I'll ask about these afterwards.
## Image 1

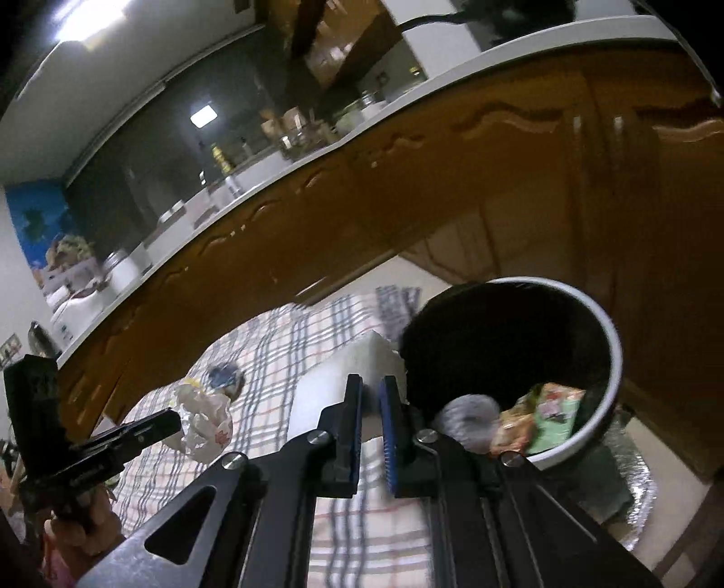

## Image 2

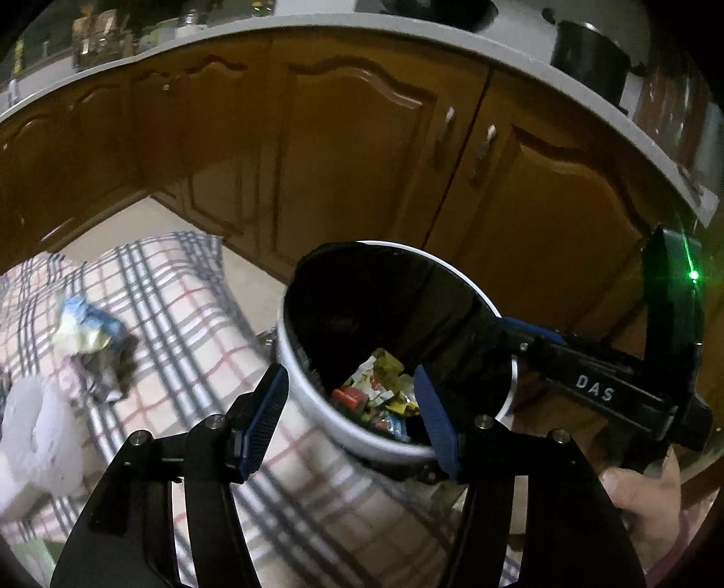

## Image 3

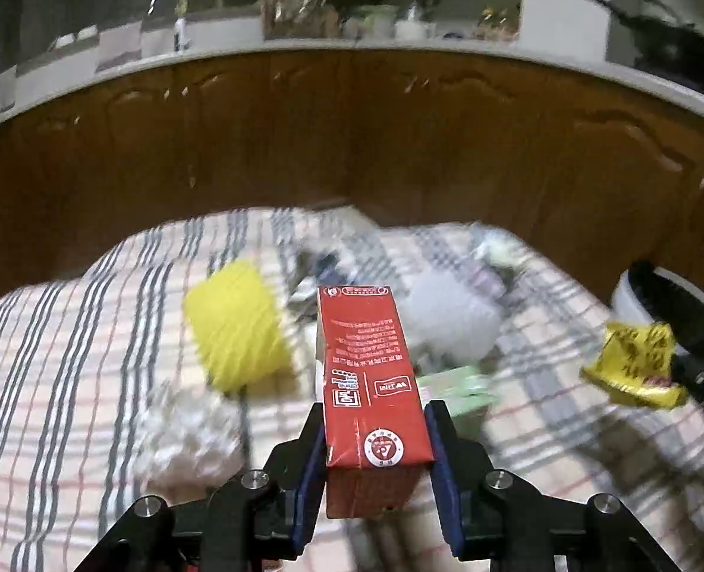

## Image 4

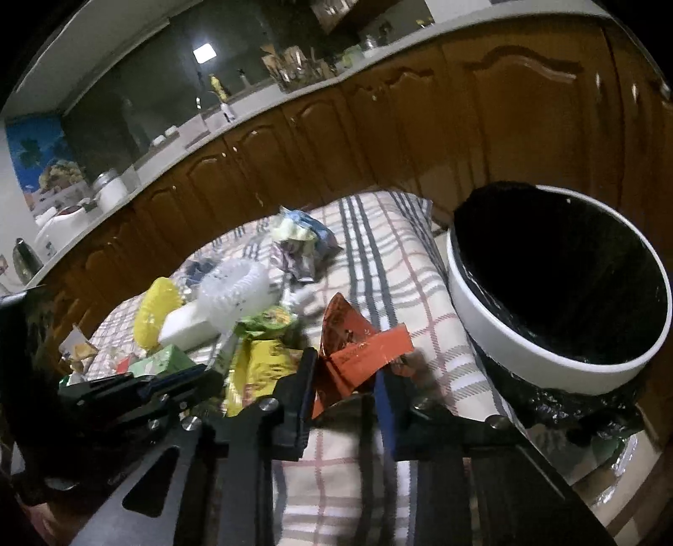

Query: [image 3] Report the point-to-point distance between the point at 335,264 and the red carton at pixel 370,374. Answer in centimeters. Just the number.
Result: 20.4
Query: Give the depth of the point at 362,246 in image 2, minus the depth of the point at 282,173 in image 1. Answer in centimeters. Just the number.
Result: -104.5
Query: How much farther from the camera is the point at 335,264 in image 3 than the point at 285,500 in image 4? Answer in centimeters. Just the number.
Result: 20.5
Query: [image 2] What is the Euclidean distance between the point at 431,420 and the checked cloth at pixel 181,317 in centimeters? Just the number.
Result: 19.9
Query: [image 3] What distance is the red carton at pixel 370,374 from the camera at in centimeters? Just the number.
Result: 11.9
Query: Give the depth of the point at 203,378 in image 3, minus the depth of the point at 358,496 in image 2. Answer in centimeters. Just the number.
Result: 12.6
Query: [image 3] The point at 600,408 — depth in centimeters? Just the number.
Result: 22.7
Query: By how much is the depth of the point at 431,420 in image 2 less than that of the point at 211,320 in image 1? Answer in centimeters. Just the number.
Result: 139.5
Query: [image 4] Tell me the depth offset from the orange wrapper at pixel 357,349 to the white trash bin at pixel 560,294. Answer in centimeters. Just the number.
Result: 10.6
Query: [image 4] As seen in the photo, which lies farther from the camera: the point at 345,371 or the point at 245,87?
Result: point at 245,87
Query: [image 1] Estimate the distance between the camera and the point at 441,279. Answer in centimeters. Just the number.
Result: 123.0
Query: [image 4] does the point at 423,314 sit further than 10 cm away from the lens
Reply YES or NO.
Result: YES
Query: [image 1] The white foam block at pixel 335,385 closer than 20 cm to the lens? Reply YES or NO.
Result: YES
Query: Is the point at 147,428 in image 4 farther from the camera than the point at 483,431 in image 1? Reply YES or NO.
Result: NO
